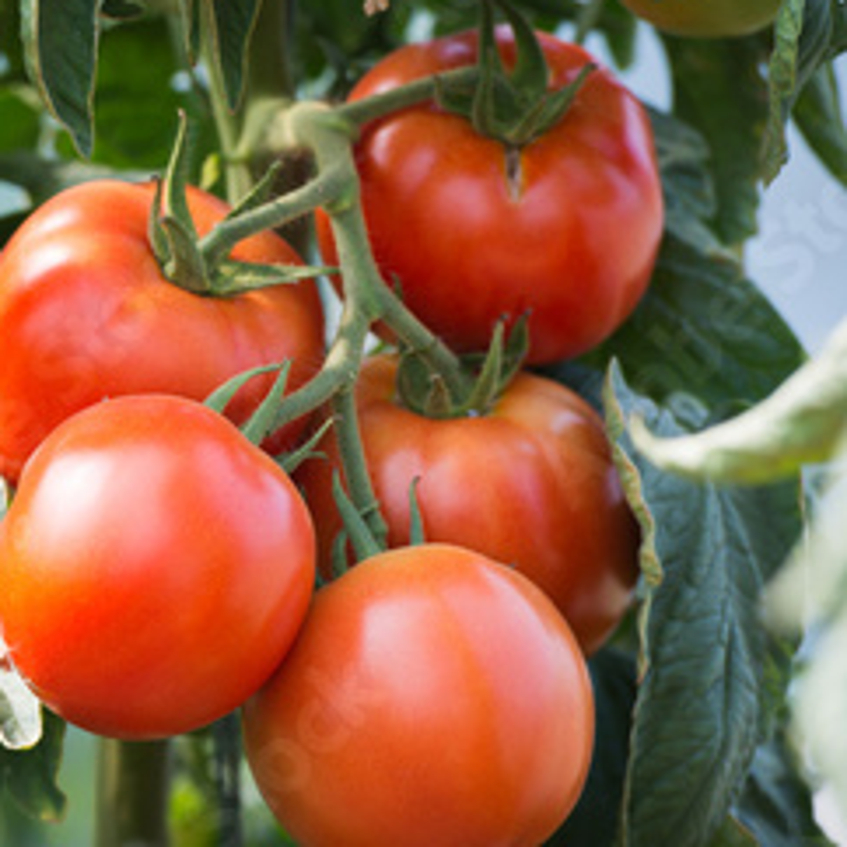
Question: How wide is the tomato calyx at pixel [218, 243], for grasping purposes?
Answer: 34 mm

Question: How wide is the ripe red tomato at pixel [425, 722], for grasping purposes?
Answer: 69 mm

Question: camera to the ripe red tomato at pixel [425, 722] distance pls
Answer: 601 mm

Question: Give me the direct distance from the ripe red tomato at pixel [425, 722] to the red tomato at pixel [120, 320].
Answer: 106 mm

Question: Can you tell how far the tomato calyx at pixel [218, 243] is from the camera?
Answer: 635 mm

